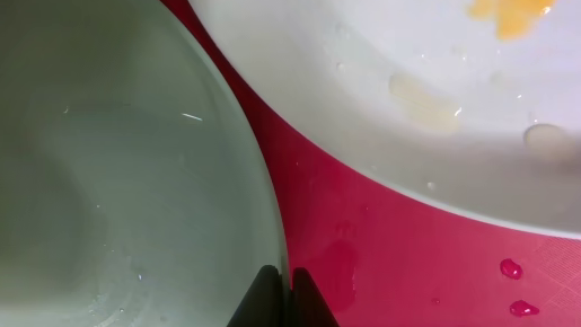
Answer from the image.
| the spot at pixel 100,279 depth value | 124 mm |
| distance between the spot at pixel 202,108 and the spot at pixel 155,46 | 22 mm |
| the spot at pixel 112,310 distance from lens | 125 mm |
